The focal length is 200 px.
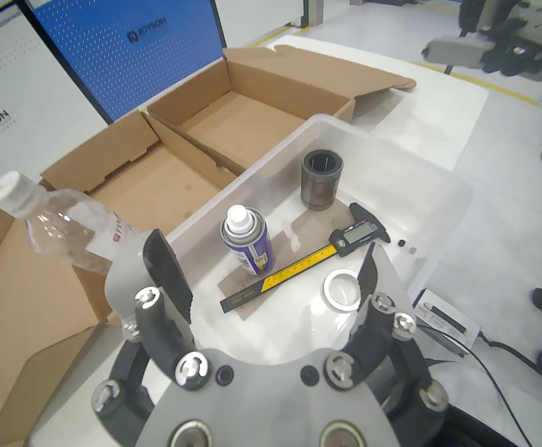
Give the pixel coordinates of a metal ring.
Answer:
(343, 290)

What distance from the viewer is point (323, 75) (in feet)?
1.30

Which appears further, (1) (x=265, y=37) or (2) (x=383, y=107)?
(1) (x=265, y=37)

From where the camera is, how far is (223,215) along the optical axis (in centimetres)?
22.8

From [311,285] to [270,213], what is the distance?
0.12 meters

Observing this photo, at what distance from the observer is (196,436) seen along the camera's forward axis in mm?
47

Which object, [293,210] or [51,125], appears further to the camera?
[51,125]

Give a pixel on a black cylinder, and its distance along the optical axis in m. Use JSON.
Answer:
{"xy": [321, 179], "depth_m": 0.245}

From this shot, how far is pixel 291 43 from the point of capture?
0.59m

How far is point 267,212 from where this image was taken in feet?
0.99

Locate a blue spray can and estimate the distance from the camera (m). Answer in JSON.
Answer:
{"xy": [247, 241], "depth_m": 0.183}

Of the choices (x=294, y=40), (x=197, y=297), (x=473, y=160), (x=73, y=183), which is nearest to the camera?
(x=197, y=297)

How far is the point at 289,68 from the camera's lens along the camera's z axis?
0.42 metres

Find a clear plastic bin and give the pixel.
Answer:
(381, 169)

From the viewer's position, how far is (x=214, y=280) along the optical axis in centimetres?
26.9

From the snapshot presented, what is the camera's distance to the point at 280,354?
22.2 centimetres

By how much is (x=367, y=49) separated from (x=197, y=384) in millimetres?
3083

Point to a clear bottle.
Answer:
(62, 227)

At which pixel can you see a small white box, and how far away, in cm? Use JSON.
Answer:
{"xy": [449, 321], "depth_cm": 75.3}

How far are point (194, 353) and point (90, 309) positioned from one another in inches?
8.56

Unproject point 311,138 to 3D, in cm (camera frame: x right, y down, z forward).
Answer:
(5.9, -12.6, 26.9)

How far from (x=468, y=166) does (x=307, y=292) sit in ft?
5.20

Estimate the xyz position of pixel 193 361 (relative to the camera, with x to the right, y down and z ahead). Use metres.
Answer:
(-0.023, 0.039, 0.061)
